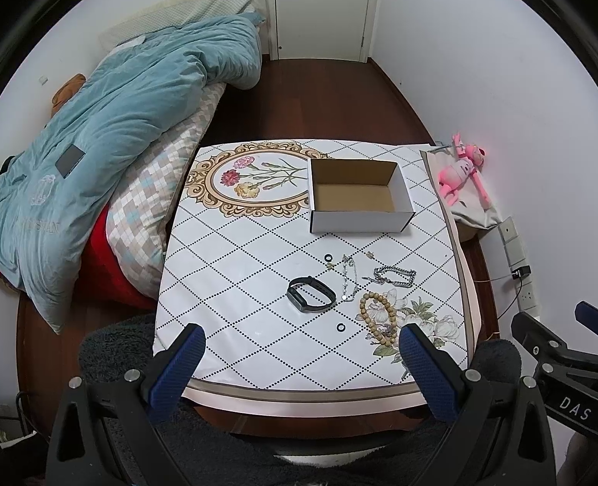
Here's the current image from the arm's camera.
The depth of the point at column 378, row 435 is 299 mm.
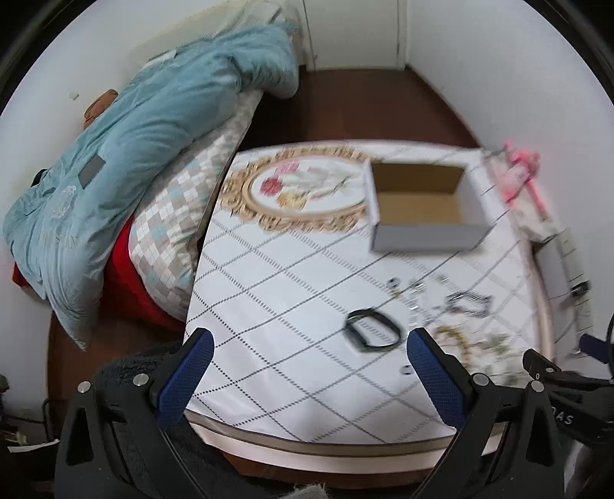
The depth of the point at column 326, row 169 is 415 mm.
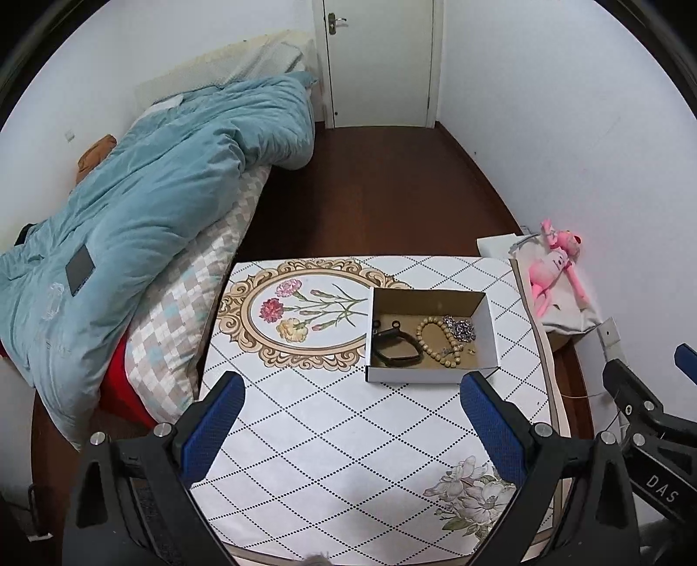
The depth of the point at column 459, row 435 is 316 mm.
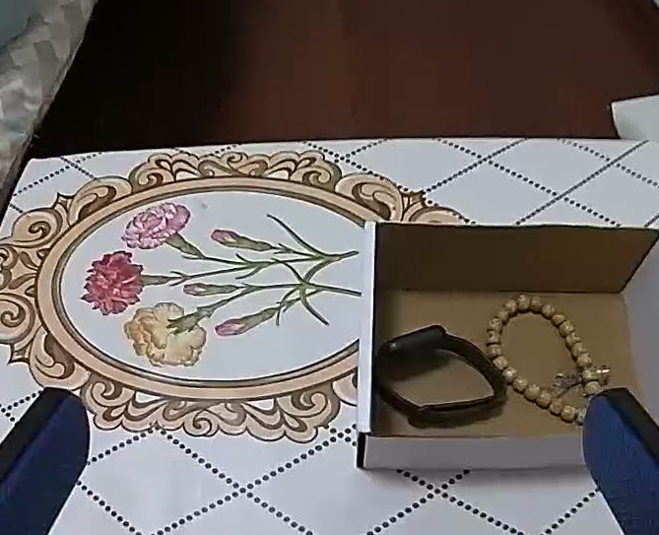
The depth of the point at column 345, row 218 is 411 mm.
